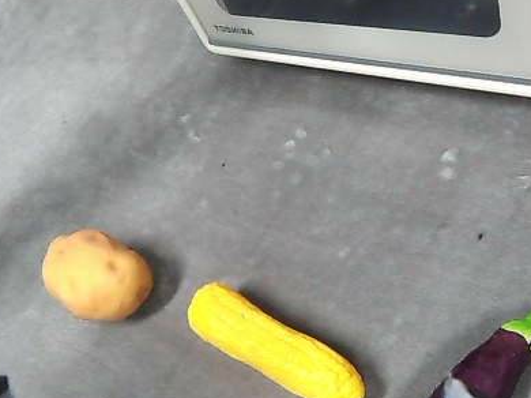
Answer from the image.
How far should the jaws open to grab the potato? Roughly is fine. Answer in a sentence.

The width of the potato is 6 centimeters.

